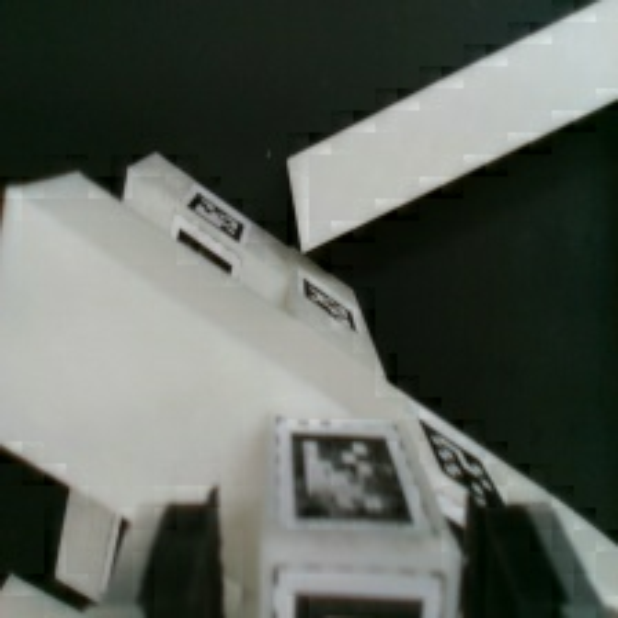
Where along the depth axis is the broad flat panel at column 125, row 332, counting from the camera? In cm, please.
9.5 cm
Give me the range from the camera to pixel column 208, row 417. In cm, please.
9.8 cm
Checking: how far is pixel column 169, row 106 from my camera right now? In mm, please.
182 mm
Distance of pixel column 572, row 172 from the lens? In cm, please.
18.7 cm
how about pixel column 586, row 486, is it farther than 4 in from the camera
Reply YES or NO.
YES
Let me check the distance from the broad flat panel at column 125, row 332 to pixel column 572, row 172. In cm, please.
18.0 cm
